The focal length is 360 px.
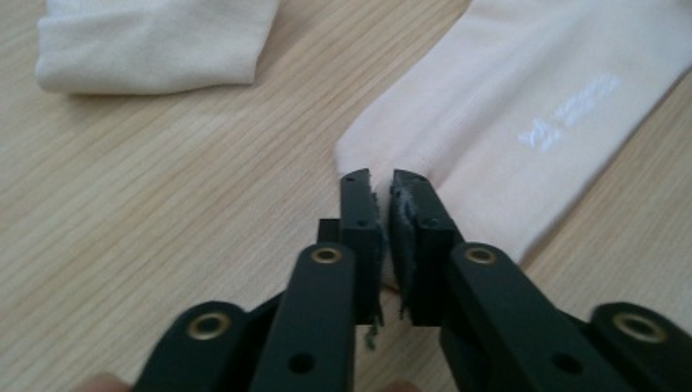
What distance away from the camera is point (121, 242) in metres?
0.121

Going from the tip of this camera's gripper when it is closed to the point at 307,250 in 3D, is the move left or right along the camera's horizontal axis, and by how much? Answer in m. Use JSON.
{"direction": "left", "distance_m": 0.018}

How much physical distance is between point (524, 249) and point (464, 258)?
4.7 cm

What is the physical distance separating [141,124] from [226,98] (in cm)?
3.6

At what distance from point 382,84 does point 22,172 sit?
146 millimetres

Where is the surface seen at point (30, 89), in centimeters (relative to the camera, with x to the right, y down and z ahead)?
(-14.3, -4.8, 15.9)

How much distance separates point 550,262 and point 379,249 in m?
0.061

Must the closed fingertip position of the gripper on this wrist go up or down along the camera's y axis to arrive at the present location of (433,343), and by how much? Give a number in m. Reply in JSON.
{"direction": "down", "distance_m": 0.034}

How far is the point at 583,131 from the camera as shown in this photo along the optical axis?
0.399ft

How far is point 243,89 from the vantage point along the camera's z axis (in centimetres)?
14.6

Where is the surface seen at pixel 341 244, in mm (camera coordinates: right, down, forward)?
(-1, 10, 76)

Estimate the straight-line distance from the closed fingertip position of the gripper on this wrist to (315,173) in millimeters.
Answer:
28

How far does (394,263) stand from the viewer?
0.090 metres

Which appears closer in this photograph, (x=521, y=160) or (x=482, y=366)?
(x=482, y=366)

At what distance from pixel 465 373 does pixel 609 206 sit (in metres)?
0.081

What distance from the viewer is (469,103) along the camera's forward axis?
12.7 cm

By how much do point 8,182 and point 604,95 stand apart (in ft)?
0.746

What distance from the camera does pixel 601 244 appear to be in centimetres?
10.6

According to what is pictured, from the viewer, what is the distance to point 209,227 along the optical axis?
4.74 inches

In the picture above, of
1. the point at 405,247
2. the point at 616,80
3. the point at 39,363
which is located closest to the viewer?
the point at 405,247

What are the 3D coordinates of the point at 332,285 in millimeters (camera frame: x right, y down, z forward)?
(-3, 16, 63)

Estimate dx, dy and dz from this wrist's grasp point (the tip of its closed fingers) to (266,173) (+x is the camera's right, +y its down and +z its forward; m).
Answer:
(-0.038, -0.015, 0.014)

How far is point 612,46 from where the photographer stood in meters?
0.135

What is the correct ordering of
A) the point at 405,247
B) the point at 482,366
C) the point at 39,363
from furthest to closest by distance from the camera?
the point at 39,363, the point at 405,247, the point at 482,366

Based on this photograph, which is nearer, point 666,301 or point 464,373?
point 464,373

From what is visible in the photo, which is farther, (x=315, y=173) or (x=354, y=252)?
(x=315, y=173)

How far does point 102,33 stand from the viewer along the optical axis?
13.3cm
